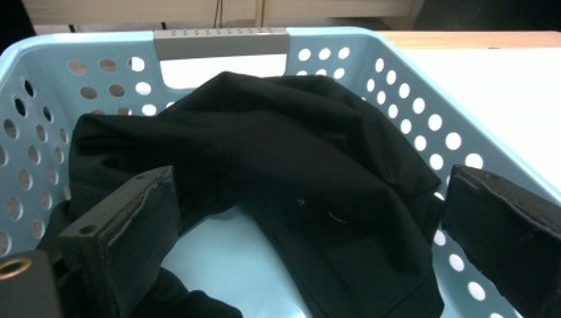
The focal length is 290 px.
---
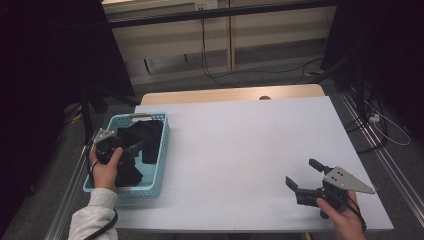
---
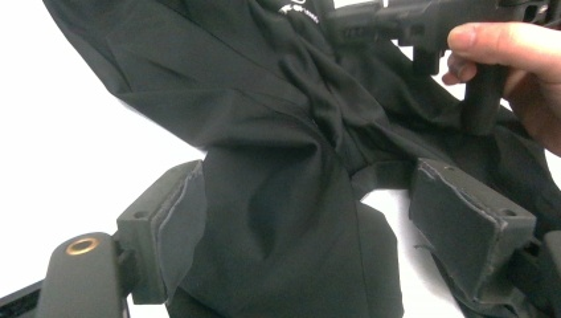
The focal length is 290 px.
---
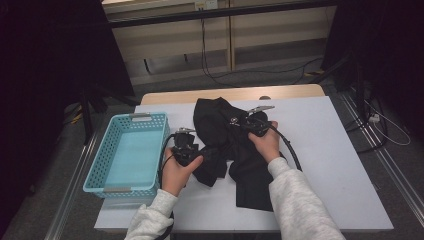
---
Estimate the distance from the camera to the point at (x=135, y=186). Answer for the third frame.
About 14.8 cm.
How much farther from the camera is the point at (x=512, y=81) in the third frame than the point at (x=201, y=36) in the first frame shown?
3.7 cm.
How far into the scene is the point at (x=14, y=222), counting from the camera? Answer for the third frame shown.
About 12.5 cm.
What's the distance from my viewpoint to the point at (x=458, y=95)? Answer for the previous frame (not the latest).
About 26.9 cm.
